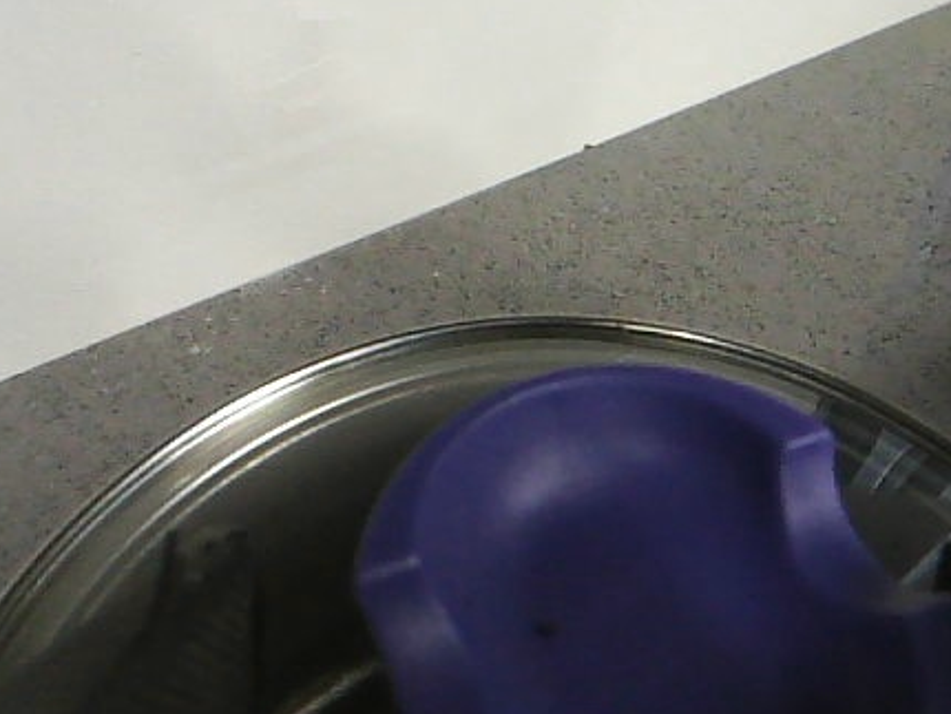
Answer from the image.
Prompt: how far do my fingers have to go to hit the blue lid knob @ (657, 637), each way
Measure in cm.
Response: right: 0.6 cm / down: 0.1 cm / back: 0.2 cm

